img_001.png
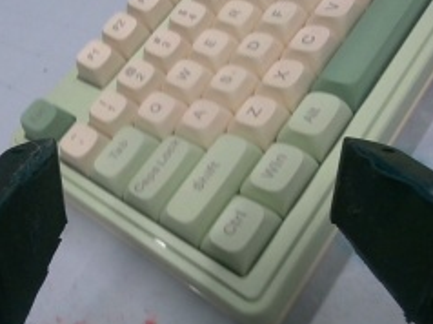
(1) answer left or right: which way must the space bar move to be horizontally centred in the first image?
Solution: left
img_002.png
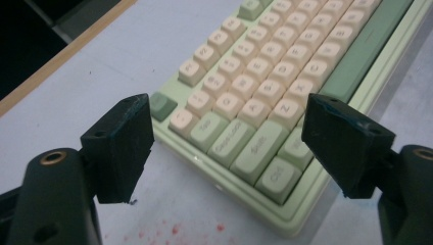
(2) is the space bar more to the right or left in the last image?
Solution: right
